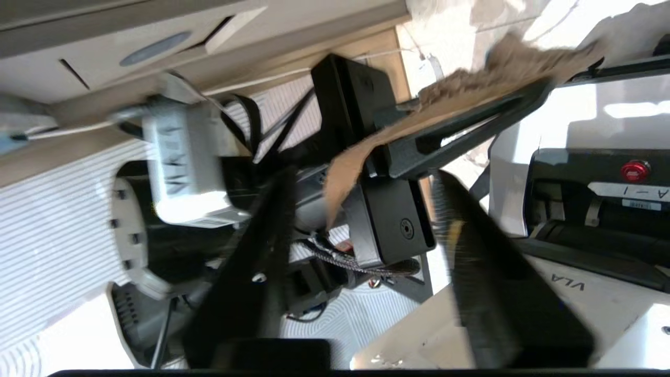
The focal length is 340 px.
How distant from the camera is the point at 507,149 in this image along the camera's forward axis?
568 millimetres

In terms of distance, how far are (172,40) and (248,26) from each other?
107 mm

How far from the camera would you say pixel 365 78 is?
0.191 meters

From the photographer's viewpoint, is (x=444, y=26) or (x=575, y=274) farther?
(x=444, y=26)

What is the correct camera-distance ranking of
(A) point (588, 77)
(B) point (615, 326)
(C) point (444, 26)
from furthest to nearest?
(C) point (444, 26)
(A) point (588, 77)
(B) point (615, 326)

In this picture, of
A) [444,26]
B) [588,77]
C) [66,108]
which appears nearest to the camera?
[588,77]

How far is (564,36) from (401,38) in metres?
0.435

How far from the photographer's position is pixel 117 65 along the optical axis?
0.437 metres

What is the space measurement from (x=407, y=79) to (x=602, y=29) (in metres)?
0.513

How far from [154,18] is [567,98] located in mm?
495

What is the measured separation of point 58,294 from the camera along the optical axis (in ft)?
2.217

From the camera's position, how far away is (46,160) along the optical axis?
60.3 centimetres

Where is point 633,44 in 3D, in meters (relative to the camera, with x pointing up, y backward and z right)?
(0.247, -0.568, 0.500)

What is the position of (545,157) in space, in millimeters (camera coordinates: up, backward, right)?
(50, -524, 323)

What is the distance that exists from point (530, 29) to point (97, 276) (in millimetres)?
1040

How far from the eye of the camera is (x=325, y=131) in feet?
0.601

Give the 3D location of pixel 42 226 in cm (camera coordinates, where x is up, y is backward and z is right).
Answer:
(-6.9, -64.4, -56.7)

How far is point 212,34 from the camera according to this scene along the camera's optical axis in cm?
54.6

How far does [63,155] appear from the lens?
0.615 metres

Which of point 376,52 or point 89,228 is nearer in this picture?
point 89,228

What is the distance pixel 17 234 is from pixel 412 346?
0.741 m

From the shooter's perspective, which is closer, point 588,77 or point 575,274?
point 575,274

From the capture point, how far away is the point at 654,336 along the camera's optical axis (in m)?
0.294
